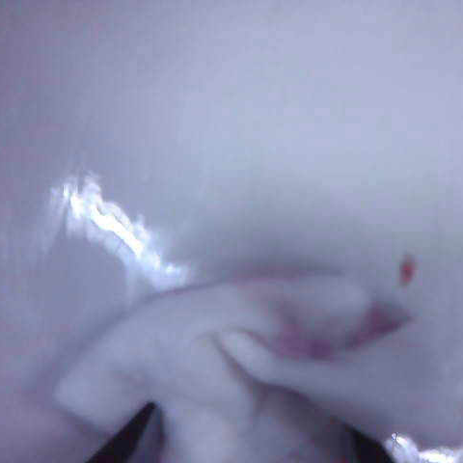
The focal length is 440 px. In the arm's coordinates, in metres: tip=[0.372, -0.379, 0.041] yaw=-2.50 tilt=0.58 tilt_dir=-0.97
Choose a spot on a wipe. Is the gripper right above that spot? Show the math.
Wipe: pixel (265, 357)
Spot straight below the gripper: (248, 408)
Offset right in the picture ≈ 0.003 m
Offset up in the picture ≈ 0.011 m
Picture right, in the arm's axes = (cos(yaw), sin(yaw)) = (cos(-2.50), sin(-2.50)) = (-0.801, -0.598)
Picture up, in the arm's axes = (-sin(yaw), cos(yaw)) = (0.598, -0.801)
Move = offset right × picture right + offset up × picture up = 0.003 × (-0.801, -0.598) + 0.011 × (0.598, -0.801) = (0.004, -0.011) m
New position = tip + move = (0.372, -0.379) + (0.004, -0.011) = (0.376, -0.390) m
Length of the move = √(0.004² + (-0.011)²) = 0.012 m
Lined up (within 0.02 m)? 0.012 < 0.02, so yes
